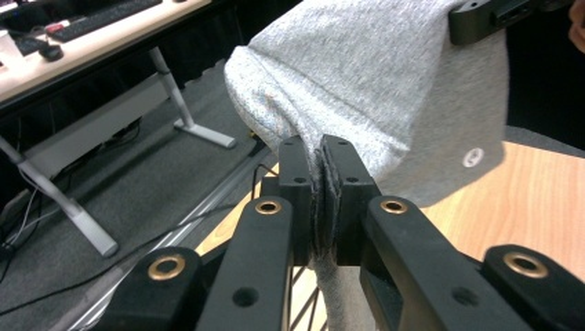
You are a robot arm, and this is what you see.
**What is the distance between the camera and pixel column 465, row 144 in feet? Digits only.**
0.6

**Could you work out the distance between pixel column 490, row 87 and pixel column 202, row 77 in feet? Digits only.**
7.9

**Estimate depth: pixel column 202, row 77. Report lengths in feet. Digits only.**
7.7

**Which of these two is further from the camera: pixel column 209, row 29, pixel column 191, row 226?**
pixel column 209, row 29

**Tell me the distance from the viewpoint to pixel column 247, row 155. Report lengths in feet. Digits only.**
5.3

